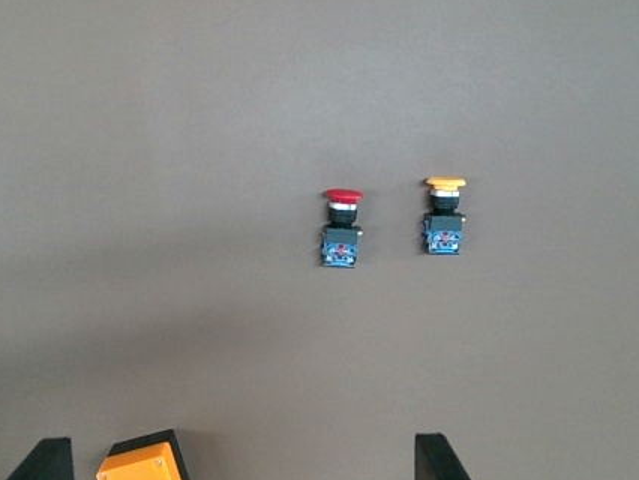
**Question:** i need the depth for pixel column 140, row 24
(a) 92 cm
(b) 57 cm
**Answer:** b

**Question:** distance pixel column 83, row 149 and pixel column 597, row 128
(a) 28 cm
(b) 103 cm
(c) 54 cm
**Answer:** c

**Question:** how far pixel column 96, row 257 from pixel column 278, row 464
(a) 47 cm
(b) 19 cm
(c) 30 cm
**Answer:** c

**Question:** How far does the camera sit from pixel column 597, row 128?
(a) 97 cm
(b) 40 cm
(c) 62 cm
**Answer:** c

